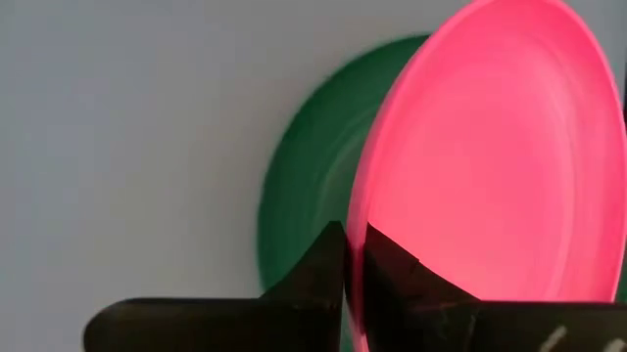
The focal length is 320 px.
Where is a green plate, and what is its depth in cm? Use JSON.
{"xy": [305, 176], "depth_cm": 21.5}
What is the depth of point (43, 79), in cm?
19.7
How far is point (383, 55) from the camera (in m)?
0.225
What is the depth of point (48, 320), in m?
0.195
